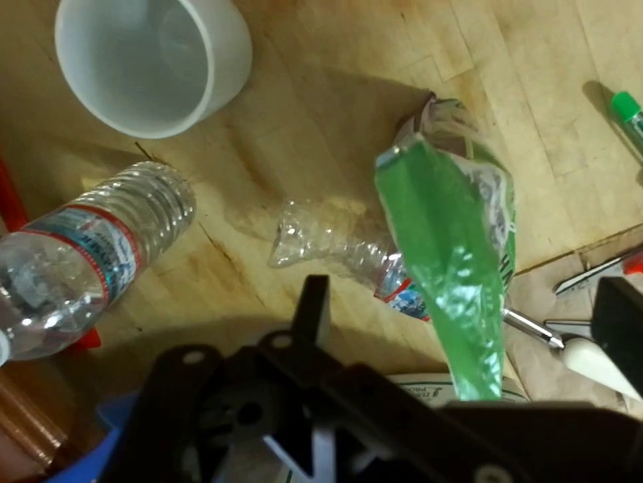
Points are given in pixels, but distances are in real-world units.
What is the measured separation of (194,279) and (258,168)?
11.7cm

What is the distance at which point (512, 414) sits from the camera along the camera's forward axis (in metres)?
0.091

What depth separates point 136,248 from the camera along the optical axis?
0.302 metres

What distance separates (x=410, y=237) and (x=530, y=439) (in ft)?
0.284

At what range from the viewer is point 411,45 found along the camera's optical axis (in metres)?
0.325

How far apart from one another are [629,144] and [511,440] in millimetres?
319

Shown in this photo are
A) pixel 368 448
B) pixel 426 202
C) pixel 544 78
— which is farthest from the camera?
pixel 544 78

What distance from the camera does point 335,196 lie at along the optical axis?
37.6 centimetres

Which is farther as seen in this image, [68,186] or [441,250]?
[68,186]

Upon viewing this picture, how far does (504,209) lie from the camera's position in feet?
0.661

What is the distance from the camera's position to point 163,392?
0.100m

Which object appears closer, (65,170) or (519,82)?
(519,82)

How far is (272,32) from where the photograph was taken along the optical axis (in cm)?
33.6

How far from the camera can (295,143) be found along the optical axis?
36.4 cm

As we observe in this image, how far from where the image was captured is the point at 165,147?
38.1 cm

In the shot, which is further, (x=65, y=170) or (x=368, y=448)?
(x=65, y=170)

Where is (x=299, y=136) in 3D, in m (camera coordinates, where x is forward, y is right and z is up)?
(0.362, -0.016, 0.076)

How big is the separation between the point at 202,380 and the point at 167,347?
0.384 meters

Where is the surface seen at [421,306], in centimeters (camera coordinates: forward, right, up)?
(34.9, 7.2, -4.7)

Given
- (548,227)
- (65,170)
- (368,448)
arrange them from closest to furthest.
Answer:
(368,448) < (548,227) < (65,170)

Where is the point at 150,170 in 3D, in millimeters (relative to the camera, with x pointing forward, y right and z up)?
(356, -118, 50)

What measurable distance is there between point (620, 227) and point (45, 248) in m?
0.372
